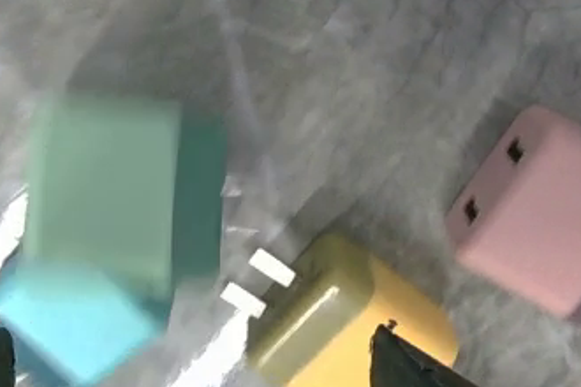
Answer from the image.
Would shifting the yellow plug a little to the right in the picture bring it closer to the green cube @ x=125, y=171 there? no
When the green cube @ x=125, y=171 and the yellow plug are slid together sideways, which edge of the yellow plug makes contact, left or right? left
